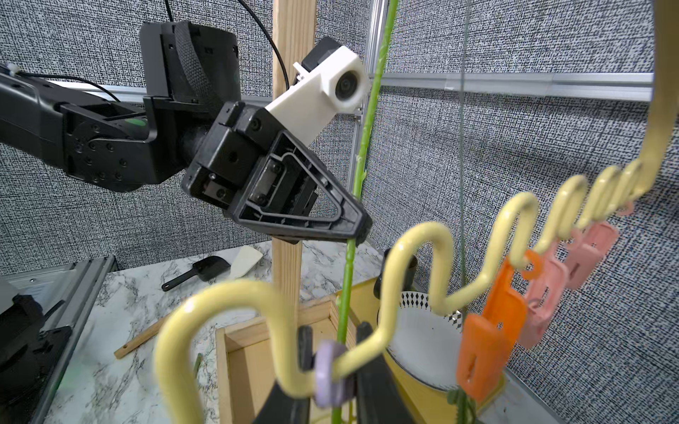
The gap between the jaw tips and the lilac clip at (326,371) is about 26 mm.
